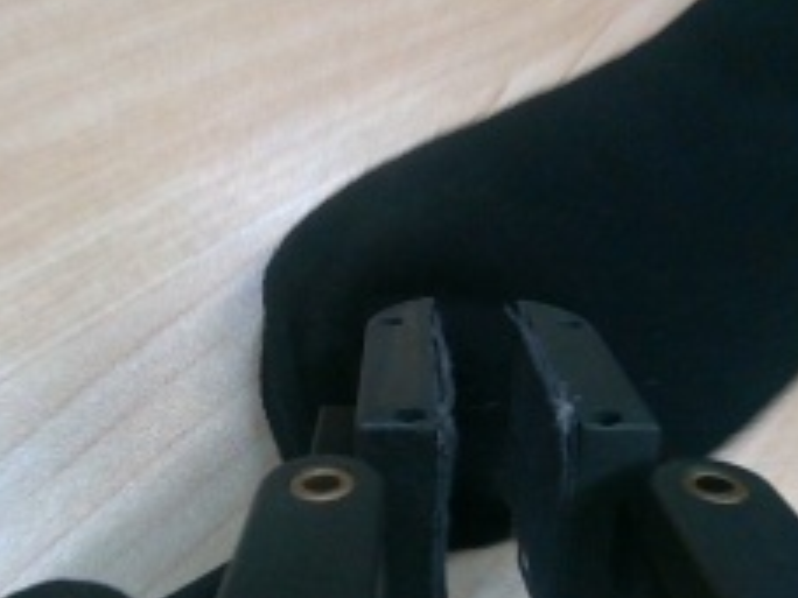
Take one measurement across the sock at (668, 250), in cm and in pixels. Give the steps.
Actual size ≈ 8.0 cm
Edges: (563, 89), (765, 400)
Apparent size = sqrt((765 - 563)^2 + (400 - 89)^2) = 371 px
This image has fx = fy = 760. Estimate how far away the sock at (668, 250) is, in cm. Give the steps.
Distance from the camera = focal length * actual size / apparent size = 760 * 8.0 / 371 = 16.4 cm
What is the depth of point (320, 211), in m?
0.138
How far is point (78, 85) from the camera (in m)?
0.145
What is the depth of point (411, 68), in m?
0.166
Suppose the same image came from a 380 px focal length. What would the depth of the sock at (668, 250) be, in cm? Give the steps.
Distance from the camera = focal length * actual size / apparent size = 380 * 8.0 / 371 = 8.2 cm
